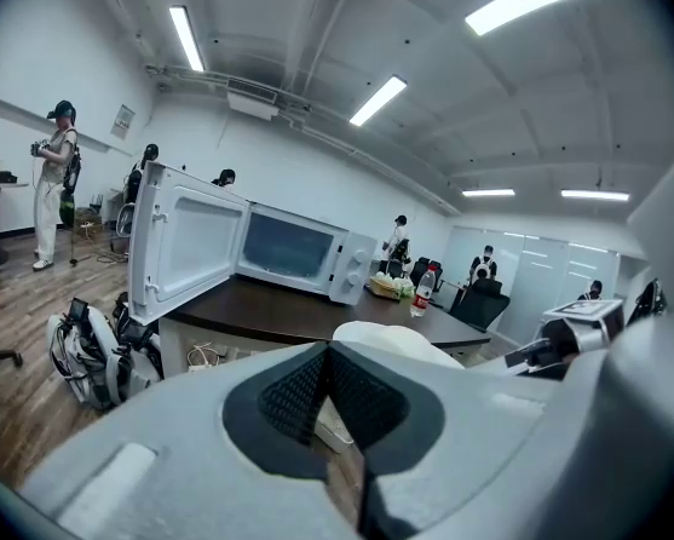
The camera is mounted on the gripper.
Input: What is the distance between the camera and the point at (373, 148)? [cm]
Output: 345.2
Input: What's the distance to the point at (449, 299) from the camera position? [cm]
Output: 443.1
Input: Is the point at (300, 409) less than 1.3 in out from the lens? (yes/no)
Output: No.
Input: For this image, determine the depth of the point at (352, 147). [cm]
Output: 320.1
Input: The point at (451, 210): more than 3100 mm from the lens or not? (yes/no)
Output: Yes.
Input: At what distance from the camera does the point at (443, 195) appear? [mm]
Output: 4338
